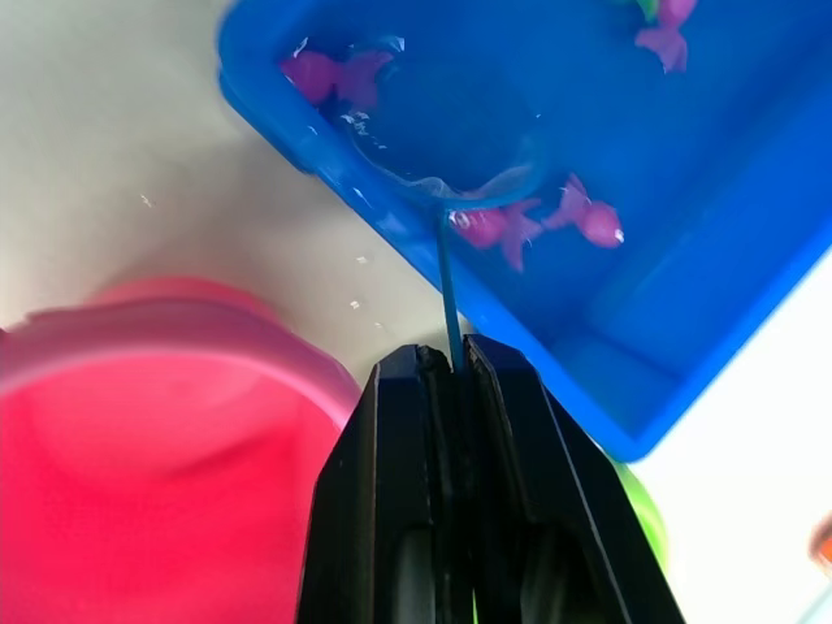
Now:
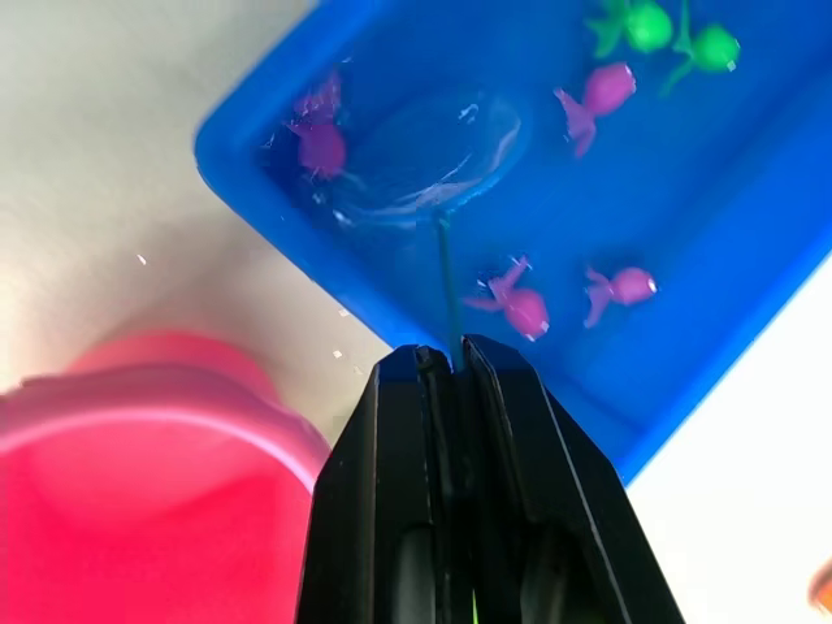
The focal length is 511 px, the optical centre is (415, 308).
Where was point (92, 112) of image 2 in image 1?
out of view
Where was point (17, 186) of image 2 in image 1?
out of view
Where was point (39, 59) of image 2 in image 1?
out of view
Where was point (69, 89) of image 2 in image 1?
out of view
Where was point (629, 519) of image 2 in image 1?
on the gripper
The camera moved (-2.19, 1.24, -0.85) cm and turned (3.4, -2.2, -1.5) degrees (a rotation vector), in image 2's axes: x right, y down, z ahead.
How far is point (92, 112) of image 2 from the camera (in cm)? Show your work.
In image 1: out of view, so can't triangulate
Depth: about 16.9 cm
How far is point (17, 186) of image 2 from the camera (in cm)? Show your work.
In image 1: out of view, so can't triangulate
Depth: about 16.7 cm
